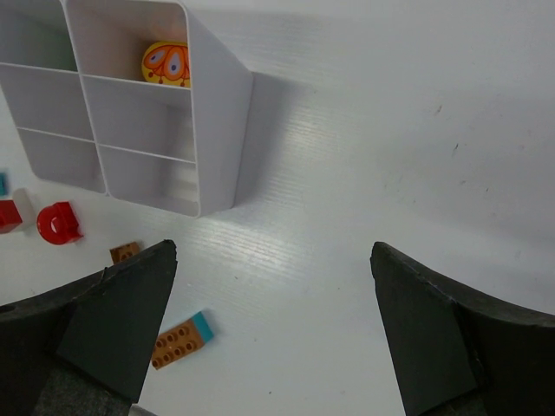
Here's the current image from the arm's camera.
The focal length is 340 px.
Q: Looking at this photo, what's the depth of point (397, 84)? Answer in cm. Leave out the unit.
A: 29.9
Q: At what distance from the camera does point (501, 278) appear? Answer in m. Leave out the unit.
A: 0.287
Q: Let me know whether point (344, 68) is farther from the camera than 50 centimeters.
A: No.
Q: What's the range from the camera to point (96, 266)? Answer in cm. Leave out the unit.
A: 40.8
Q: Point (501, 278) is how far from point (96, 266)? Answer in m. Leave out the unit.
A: 0.430
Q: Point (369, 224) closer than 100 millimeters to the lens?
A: No.
